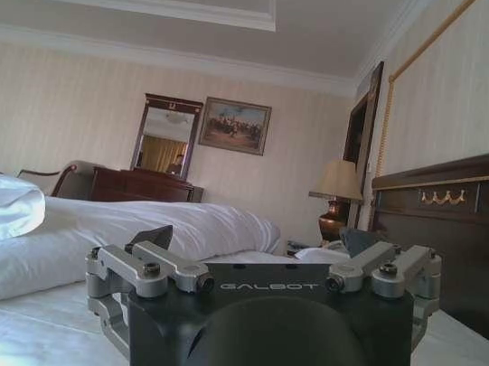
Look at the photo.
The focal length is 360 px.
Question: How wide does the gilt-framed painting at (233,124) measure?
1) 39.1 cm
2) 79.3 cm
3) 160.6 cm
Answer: 2

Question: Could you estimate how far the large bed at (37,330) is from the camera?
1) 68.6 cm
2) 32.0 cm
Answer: 1

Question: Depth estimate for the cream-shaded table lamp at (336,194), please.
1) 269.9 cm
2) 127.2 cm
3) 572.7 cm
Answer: 1

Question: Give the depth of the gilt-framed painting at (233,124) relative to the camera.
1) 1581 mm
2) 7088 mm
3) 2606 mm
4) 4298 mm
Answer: 4

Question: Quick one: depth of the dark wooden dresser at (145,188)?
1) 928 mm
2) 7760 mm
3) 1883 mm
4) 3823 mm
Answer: 4

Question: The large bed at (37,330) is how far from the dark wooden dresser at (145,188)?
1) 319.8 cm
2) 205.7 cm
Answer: 1

